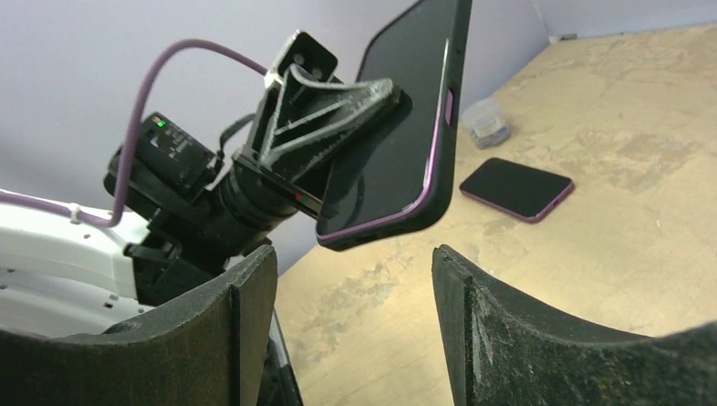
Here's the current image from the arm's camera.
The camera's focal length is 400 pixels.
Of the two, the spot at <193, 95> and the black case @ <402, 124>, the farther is the spot at <193, 95>.
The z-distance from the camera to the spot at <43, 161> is 56 cm.
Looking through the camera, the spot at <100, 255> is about 31 cm away.
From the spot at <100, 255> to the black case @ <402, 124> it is 27 cm.
